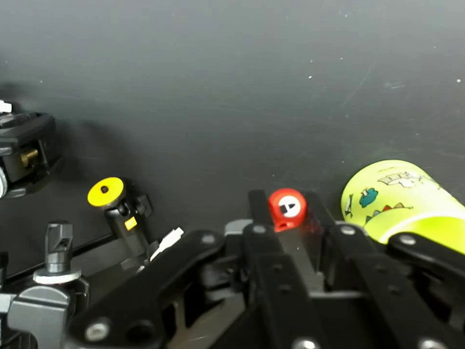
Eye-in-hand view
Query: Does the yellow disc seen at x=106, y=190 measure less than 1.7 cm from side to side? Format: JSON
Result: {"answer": false}
